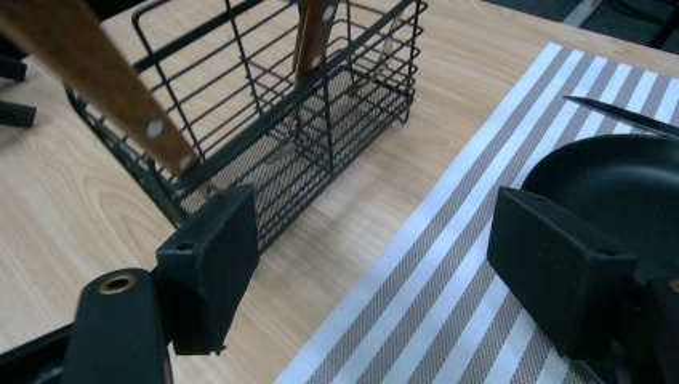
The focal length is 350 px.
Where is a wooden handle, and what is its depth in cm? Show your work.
Location: (317, 34)
Edge pixels: (296, 37), (327, 43)
Apparent span = √((327 − 296)² + (43 − 37)²) = 32 px
True span ≈ 1.5 cm
Distance = focal length × true span ÷ apparent span = 350 × 1.5 ÷ 32 = 16.4 cm
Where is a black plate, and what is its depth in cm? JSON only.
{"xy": [607, 176], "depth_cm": 26.3}
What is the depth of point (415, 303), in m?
0.227
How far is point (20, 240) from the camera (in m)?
0.274
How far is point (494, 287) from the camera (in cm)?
23.0
